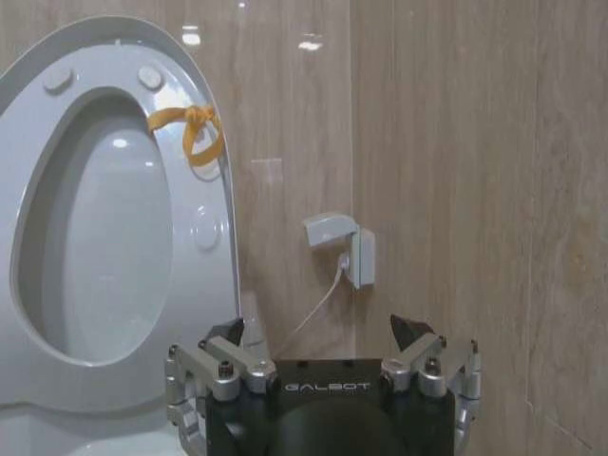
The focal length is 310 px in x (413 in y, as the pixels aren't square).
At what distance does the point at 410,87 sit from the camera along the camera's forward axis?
52.7 cm

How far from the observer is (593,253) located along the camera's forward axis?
9.56 inches

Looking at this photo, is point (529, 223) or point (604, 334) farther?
point (529, 223)

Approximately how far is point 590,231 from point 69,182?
636 millimetres

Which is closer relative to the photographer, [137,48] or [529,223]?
[529,223]

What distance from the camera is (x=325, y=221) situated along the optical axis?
677 millimetres

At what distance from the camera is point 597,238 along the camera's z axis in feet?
0.789

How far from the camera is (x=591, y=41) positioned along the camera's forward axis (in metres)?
0.245

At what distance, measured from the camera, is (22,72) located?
1.532ft

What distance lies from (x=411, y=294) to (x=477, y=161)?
0.220 metres

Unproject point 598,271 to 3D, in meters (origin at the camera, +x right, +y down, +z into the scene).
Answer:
(0.233, 0.022, 0.239)

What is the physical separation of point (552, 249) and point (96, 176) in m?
0.596

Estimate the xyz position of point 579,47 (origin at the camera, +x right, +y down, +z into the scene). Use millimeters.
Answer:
(230, -117, 254)

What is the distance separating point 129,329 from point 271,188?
1.233 feet

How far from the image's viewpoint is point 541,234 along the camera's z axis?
28.6cm

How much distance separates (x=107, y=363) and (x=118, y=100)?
0.302 metres

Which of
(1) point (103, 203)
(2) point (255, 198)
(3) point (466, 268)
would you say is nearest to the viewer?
(3) point (466, 268)

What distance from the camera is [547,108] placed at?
281mm

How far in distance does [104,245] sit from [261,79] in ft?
1.442

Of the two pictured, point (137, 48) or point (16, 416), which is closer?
point (16, 416)

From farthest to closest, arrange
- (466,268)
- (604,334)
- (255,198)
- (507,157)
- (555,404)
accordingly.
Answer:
(255,198) → (466,268) → (507,157) → (555,404) → (604,334)

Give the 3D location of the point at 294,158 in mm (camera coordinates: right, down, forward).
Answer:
(-27, -136, 735)

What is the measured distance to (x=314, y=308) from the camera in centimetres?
73.6
